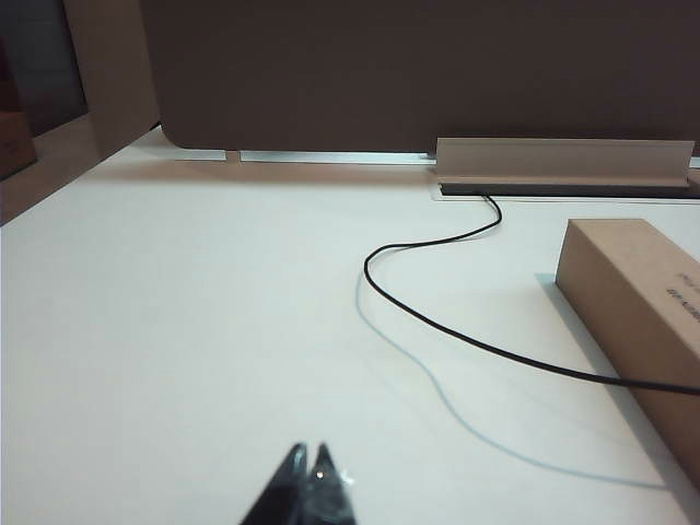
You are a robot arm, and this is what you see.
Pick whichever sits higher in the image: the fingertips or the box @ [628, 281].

The box @ [628, 281].

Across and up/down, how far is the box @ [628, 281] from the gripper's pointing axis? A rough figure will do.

Right by 19 centimetres and down by 10 centimetres.

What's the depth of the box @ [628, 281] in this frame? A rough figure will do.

34 centimetres.

